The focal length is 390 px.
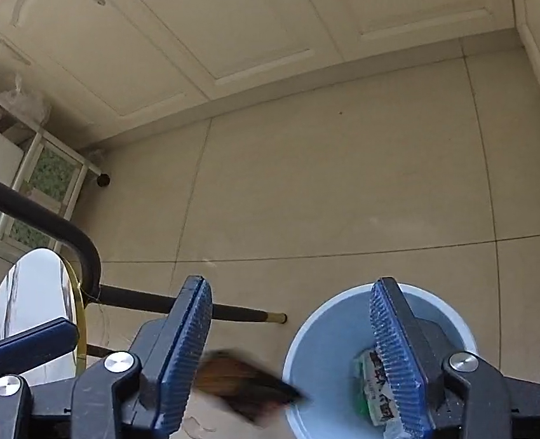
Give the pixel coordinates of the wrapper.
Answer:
[249, 387]

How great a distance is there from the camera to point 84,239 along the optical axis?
44.2cm

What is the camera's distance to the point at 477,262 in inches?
25.24

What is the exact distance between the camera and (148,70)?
1.00m

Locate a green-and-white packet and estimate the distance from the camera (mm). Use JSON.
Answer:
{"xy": [376, 393], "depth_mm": 575}

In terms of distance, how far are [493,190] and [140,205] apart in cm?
100.7

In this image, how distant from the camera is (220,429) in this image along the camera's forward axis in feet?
2.52

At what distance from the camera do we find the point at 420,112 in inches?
32.36

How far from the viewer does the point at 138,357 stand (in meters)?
0.08

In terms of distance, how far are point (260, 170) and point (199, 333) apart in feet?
3.02

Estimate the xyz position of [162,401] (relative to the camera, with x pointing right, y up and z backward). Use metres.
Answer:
(-0.022, -0.037, -0.071)

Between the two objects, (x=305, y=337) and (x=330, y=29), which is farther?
(x=330, y=29)

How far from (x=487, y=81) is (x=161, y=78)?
0.86 m

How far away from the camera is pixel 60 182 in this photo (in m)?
1.27

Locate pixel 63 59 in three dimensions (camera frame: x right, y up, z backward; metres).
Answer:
(-0.618, 0.461, -0.973)

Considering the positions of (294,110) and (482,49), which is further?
(294,110)

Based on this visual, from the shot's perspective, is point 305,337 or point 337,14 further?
point 337,14

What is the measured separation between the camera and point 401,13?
722 mm

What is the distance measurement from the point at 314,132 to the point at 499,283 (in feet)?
1.88
